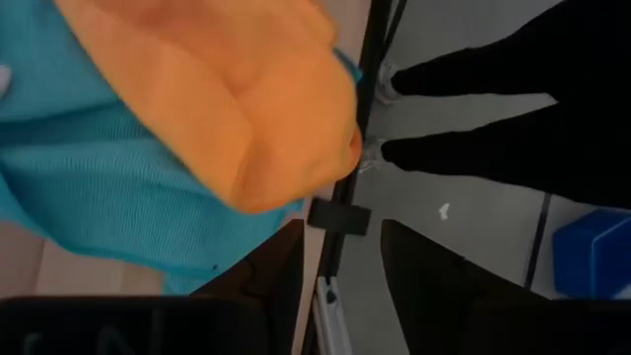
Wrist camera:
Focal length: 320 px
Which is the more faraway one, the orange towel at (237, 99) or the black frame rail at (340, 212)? black frame rail
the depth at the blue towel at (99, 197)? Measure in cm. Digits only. 19.5
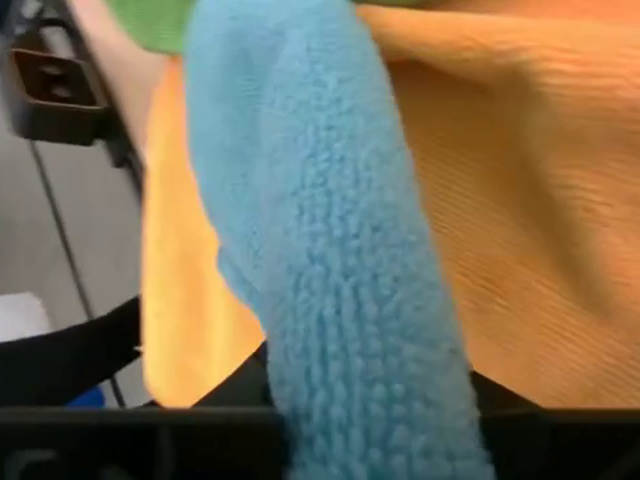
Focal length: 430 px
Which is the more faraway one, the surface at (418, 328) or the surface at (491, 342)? surface at (491, 342)
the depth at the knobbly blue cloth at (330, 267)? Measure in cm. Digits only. 6.5
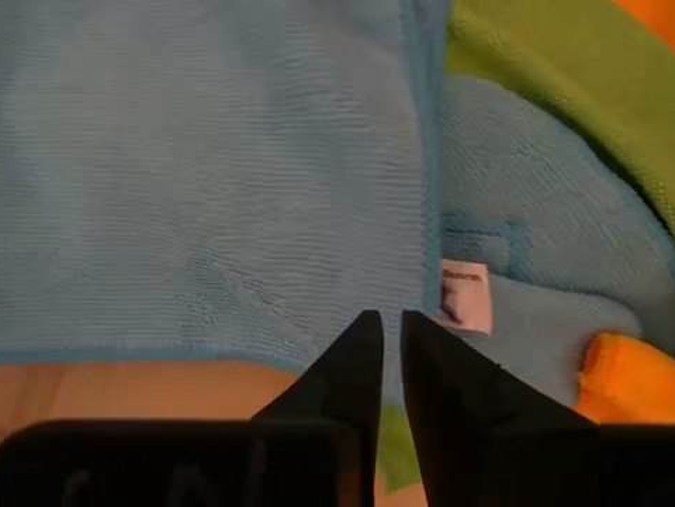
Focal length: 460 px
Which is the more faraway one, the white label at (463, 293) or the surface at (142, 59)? surface at (142, 59)
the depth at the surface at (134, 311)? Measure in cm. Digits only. 17.3
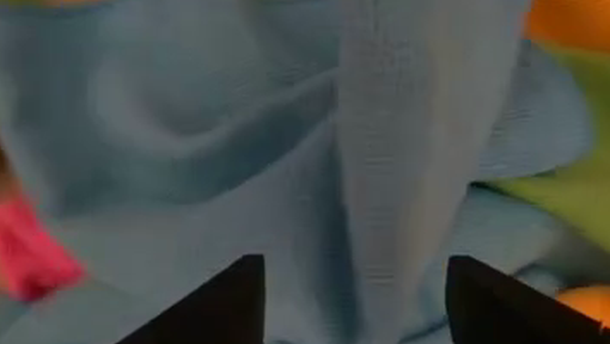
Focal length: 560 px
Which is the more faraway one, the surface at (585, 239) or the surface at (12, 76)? surface at (585, 239)
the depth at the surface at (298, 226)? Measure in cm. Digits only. 14.8
